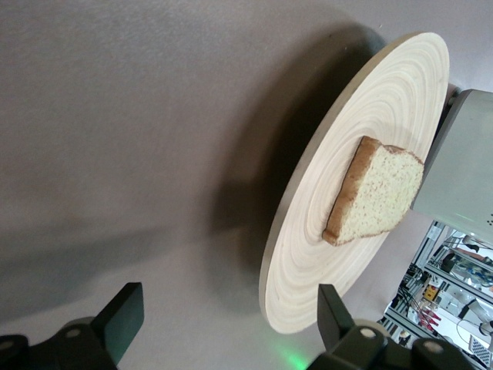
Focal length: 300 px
- forward distance from fingertips along the gripper's pointing direction to the slice: 0.161 m
- gripper-frame in-plane end effector move to the slice: Right 0.153 m, up 0.057 m
